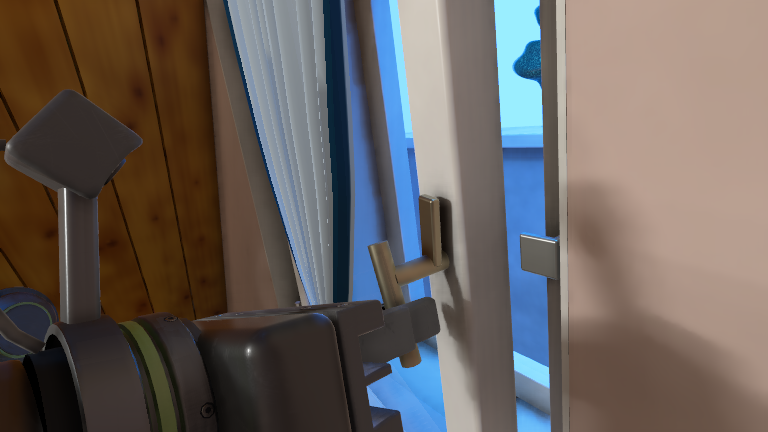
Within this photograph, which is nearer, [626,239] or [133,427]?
[133,427]

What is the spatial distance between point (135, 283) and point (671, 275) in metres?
0.91

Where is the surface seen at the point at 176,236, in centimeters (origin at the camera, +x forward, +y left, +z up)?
(77.9, 41.8, -4.1)

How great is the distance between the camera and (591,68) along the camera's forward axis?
16.7 centimetres

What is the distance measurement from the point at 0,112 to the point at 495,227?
2.025ft

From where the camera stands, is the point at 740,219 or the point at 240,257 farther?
the point at 240,257

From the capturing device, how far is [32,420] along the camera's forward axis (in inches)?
3.55

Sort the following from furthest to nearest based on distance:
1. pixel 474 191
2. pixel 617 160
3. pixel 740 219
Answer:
pixel 474 191 → pixel 617 160 → pixel 740 219

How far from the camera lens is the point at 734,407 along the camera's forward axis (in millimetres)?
159

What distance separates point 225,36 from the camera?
0.54m

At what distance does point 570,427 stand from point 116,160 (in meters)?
0.26

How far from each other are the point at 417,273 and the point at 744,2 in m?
0.17

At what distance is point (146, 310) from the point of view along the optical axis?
34.30 inches

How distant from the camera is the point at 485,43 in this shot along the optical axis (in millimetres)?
200

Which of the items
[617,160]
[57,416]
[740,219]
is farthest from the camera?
[617,160]

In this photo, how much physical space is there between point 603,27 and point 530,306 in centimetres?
223.0

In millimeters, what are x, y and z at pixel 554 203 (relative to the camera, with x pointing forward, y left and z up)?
(242, -107, 8)

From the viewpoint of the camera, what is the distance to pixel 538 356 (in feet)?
7.33

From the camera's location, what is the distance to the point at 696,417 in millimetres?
171

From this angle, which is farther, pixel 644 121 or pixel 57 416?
pixel 644 121

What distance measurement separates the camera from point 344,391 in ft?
0.37

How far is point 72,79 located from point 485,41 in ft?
1.83

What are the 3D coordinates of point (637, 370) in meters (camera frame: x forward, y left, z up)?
(0.187, -0.123, -0.075)
